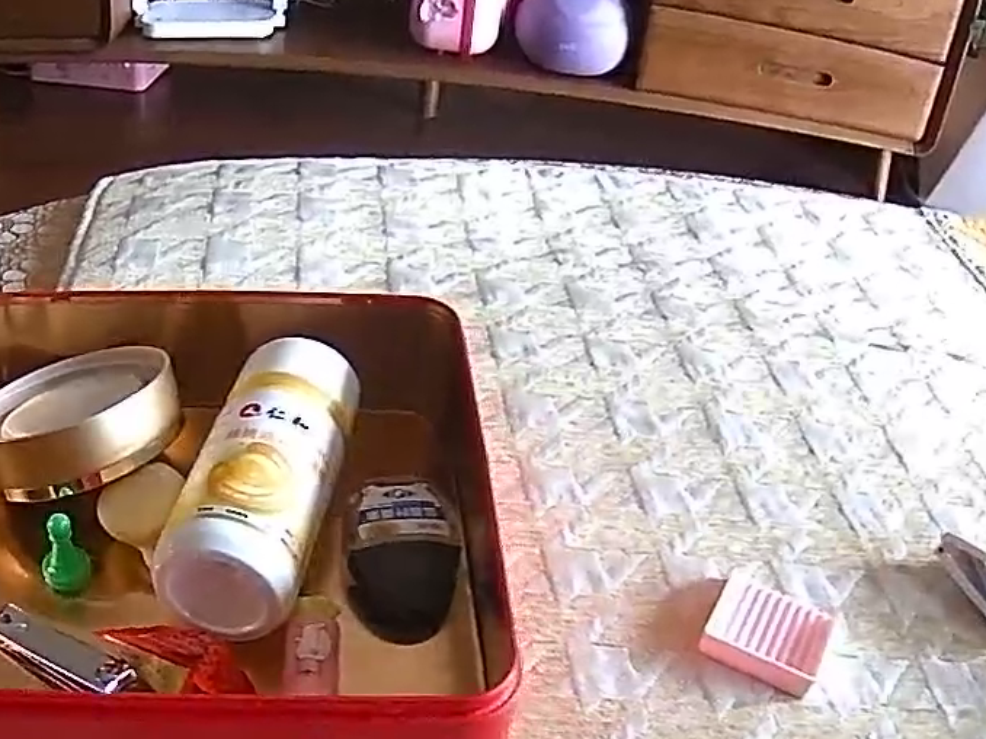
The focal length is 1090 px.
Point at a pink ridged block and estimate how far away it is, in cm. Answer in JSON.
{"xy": [774, 640], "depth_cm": 35.7}
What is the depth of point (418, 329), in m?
0.387
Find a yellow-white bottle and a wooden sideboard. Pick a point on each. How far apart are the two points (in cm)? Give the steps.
Yellow-white bottle: at (233, 547), depth ~ 30.1 cm
Wooden sideboard: at (823, 22), depth ~ 147.5 cm
Difference in the image plane ~ 99.5 cm
Depth difference = 147.5 - 30.1 = 117.4 cm
Distance = sqrt(difference in the image plane**2 + depth difference**2) = sqrt(99.5**2 + 117.4**2) = 153.9 cm
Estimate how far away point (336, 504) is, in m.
0.382
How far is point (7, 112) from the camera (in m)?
1.674
